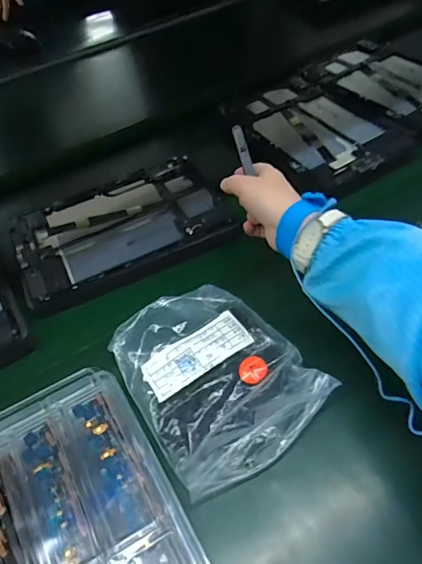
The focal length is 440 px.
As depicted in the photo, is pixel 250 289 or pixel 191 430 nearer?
pixel 191 430

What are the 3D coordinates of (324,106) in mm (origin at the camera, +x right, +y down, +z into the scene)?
(160, -246, 629)

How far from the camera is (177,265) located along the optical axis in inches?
18.80

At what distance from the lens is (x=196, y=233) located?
496 millimetres

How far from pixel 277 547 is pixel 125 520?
0.362 ft

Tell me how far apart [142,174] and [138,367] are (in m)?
0.280

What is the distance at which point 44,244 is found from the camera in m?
0.508

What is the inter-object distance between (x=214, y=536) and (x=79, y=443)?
0.404 feet

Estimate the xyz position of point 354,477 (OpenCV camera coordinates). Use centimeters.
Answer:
(10.9, 14.8, 33.2)

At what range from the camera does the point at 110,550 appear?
0.293m

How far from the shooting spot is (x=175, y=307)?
1.324ft

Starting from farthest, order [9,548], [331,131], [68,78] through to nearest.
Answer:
[68,78] → [331,131] → [9,548]

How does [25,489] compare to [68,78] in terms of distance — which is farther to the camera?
[68,78]

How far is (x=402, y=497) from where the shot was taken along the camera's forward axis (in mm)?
318

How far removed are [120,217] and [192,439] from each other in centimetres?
28.2

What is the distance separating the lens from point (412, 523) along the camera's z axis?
1.018 feet

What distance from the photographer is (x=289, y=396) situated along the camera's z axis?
369 millimetres

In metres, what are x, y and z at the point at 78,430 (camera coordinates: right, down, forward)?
(-0.105, 0.119, 0.351)

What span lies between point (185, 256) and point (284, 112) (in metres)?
0.280

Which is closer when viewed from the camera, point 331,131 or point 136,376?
point 136,376

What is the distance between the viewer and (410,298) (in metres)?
0.293

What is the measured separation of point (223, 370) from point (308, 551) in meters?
0.149

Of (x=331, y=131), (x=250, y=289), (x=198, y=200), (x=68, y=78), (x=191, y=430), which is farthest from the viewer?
(x=68, y=78)
